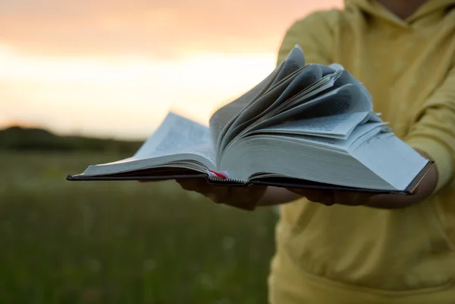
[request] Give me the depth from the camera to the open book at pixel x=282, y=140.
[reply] Approximately 68.9 cm.
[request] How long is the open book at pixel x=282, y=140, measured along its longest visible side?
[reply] close to 31.0 cm
